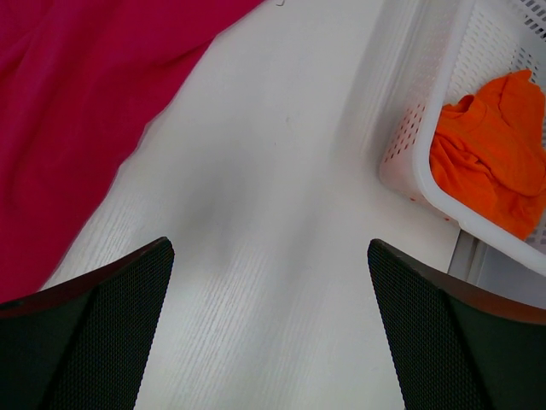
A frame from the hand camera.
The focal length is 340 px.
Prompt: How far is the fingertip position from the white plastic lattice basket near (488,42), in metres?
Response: The gap is 0.434 metres.

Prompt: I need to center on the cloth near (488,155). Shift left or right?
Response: Right, that's it.

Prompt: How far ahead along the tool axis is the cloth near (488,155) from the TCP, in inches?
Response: About 6.1 inches.

